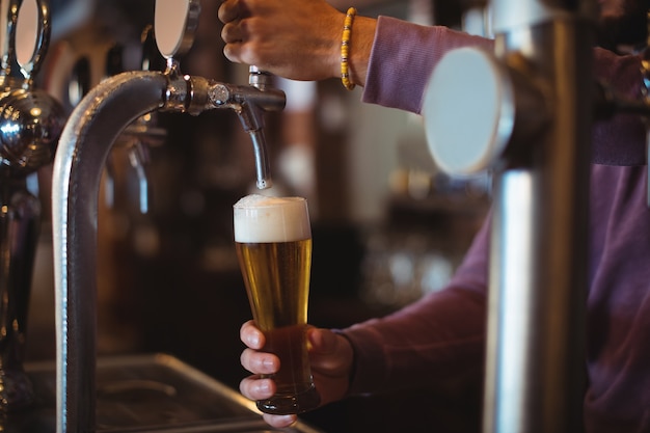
Operator: How much length does the beaded bracelet at [347, 49] have?
[A] 12.4 centimeters
[B] 6.9 centimeters
[C] 22.1 centimeters
Robot: B
Operator: How much length does the glass of beer at [279, 290] have?
[A] 10.6 centimeters
[B] 20.8 centimeters
Robot: B
Operator: How much length does the tap nozzle at [251, 115] have?
[A] 15.6 centimeters
[B] 31.7 centimeters
[C] 10.9 centimeters
[D] 22.2 centimeters
Robot: C
Operator: Set the gripper width for the white round tap handle at [468, 111]: how wide is it?
[A] 4.3 centimeters
[B] 8.2 centimeters
Robot: B
Operator: Distance from camera: which is greater, the white round tap handle at [468, 111] or the beaded bracelet at [347, 49]?
[A] the beaded bracelet
[B] the white round tap handle
Robot: A
Operator: From where this photo was taken, how far away is the tap nozzle at [251, 115]?
[A] 206.0 centimeters
[B] 108.4 centimeters
Robot: B
